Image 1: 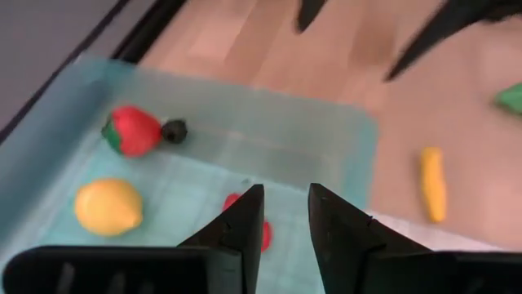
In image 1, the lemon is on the left.
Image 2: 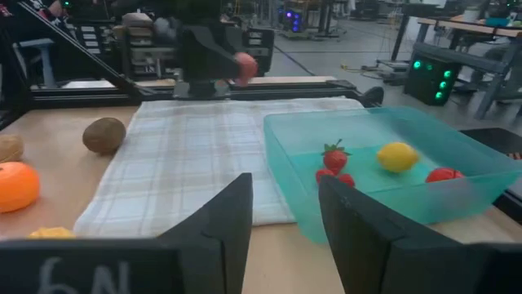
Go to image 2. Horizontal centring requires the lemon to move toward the left.
